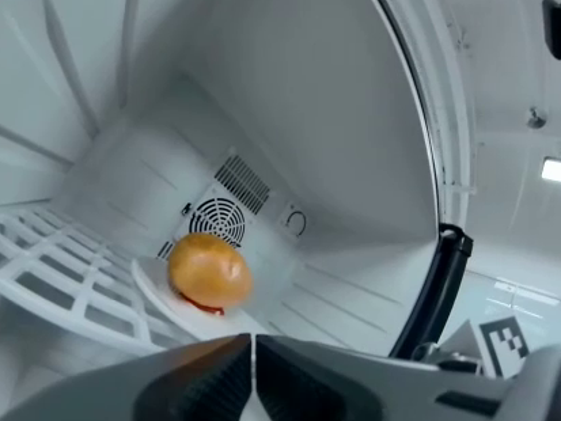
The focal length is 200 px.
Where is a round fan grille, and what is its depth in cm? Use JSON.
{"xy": [219, 216], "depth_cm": 27.2}
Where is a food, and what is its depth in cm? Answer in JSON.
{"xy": [209, 272], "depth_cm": 15.5}
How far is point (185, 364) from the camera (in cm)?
6.9
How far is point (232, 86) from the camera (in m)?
0.203
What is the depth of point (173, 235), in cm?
24.5
